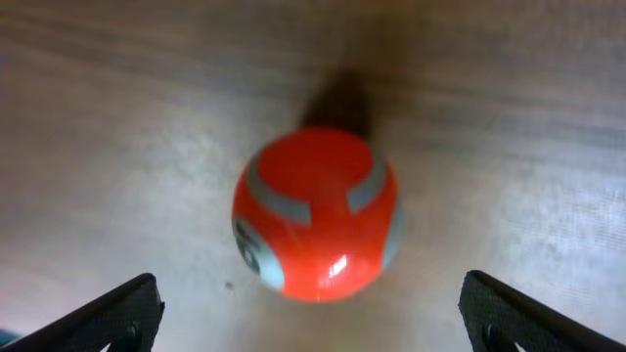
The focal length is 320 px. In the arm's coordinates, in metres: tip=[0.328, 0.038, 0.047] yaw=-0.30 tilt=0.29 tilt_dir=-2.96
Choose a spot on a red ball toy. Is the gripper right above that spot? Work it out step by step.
Red ball toy: pixel (318, 211)
Going straight down, the gripper lands at: (310, 289)
Error right in the picture ≈ 0.000 m
Error up in the picture ≈ 0.024 m
Picture right, in the arm's axes = (cos(yaw), sin(yaw)) = (cos(-0.30), sin(-0.30)) = (0.955, -0.296)
Picture up, in the arm's axes = (-sin(yaw), cos(yaw)) = (0.296, 0.955)
Move = error right · picture right + error up · picture up = 0.000 · (0.955, -0.296) + 0.024 · (0.296, 0.955) = (0.007, 0.023) m
New position = tip + move = (0.328, 0.038) + (0.007, 0.023) = (0.335, 0.061) m
Length of the move = √(0.007² + 0.023²) = 0.024 m
Lined up (within 0.02 m)? 0.024 ≥ 0.02, so no
